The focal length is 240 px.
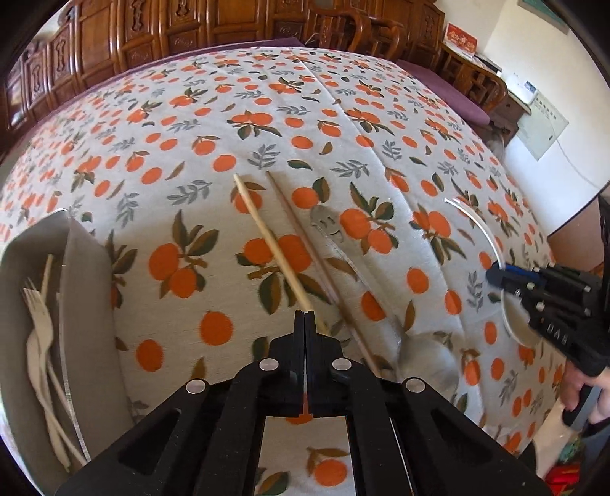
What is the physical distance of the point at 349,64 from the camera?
356 mm

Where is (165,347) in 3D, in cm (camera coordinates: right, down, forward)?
(-8.5, 5.4, 11.8)

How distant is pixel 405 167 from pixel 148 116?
31.8 centimetres

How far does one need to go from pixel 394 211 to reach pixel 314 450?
0.608ft

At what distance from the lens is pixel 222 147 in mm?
192

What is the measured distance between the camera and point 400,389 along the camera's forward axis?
0.217ft

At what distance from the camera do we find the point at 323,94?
26.3cm

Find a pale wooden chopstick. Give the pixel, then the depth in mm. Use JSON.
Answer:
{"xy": [267, 237], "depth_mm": 157}

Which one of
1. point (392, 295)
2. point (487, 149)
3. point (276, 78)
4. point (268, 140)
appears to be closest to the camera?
point (392, 295)

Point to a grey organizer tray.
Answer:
[80,290]

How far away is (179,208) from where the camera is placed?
0.159 meters

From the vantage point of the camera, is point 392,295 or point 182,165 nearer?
point 392,295

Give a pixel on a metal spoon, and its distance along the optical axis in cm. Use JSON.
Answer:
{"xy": [423, 363], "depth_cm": 13.4}

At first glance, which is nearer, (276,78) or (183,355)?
(183,355)

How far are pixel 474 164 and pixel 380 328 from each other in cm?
29.2

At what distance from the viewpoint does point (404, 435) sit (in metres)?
0.051

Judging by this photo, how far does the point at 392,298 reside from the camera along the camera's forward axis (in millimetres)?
151

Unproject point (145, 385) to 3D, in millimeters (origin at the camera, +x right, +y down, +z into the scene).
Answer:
(-98, 78, 104)

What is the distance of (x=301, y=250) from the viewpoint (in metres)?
0.157

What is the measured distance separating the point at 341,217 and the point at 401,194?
6.9cm

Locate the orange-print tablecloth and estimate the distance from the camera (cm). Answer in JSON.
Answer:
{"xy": [305, 115], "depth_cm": 23.1}
